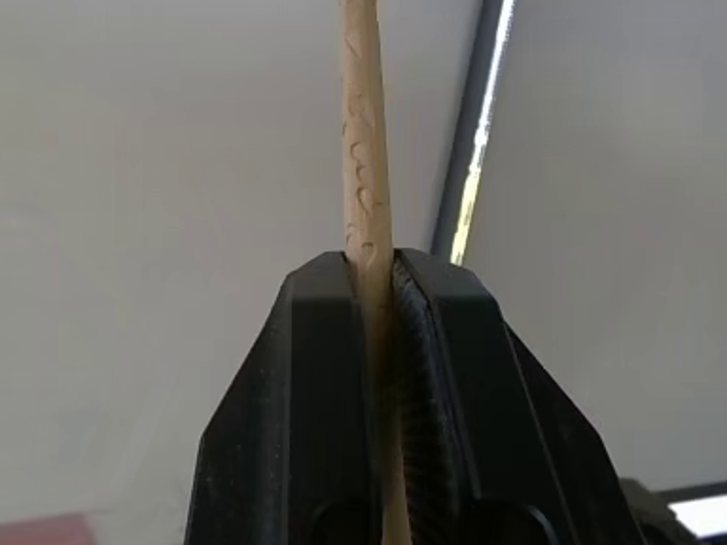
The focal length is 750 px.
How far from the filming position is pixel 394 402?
3.37 inches

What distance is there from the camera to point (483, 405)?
0.07 m

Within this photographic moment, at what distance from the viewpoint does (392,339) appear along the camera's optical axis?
88 mm

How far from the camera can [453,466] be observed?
0.06 metres

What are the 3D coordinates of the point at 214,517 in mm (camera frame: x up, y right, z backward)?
(-20, -12, -61)

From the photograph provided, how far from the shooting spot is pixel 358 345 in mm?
71

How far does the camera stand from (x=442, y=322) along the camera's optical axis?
7.5 centimetres

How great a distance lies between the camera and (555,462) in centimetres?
6.6

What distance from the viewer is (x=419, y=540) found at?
0.07m

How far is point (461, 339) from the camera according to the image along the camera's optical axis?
0.07m
